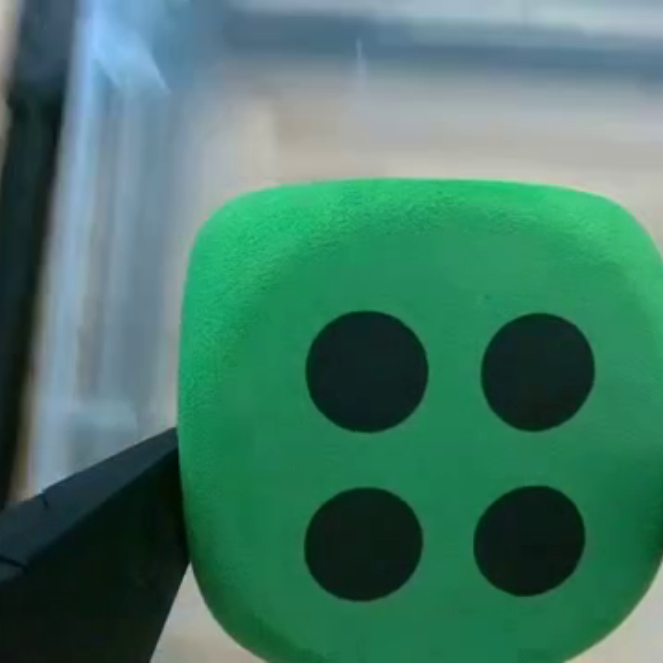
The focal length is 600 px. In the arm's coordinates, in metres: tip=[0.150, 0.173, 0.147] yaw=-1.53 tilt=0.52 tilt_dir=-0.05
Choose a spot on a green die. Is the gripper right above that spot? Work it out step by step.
Green die: at (426, 415)
Going straight down, the gripper lands at: (430, 440)
Gap right in the image ~ -0.005 m
Gap up in the image ~ 0.003 m
Image right, in the arm's axes = (cos(yaw), sin(yaw)) = (cos(-1.53), sin(-1.53)) = (0.041, -0.999)
Image up, in the arm's axes = (-sin(yaw), cos(yaw)) = (0.999, 0.041)
Move = gap right * image right + gap up * image up = -0.005 * (0.041, -0.999) + 0.003 * (0.999, 0.041) = (0.003, 0.005) m
New position = tip + move = (0.150, 0.173) + (0.003, 0.005) = (0.153, 0.178) m
Length of the move = sqrt(0.003**2 + 0.005**2) = 0.006 m
Lined up (within 0.02 m)? 0.006 < 0.02, so yes
